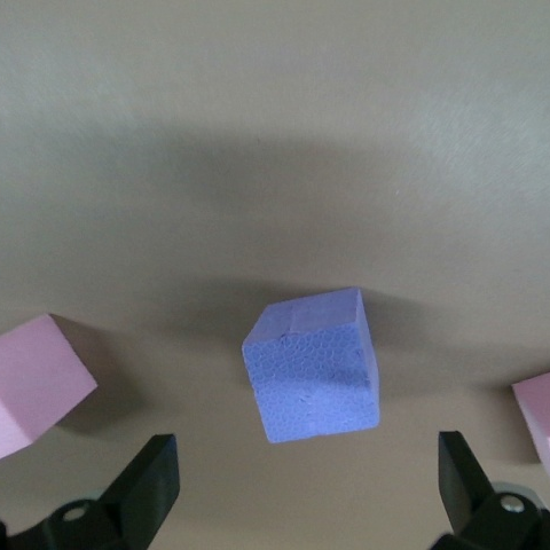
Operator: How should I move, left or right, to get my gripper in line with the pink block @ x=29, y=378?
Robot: Left
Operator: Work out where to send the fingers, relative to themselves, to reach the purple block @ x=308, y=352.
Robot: Left by 0.3cm / up by 1.6cm / forward by 5.6cm
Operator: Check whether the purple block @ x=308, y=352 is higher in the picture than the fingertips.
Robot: Yes
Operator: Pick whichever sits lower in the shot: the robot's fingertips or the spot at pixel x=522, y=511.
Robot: The spot at pixel x=522, y=511
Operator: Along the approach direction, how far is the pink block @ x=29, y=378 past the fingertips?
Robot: 9.4cm
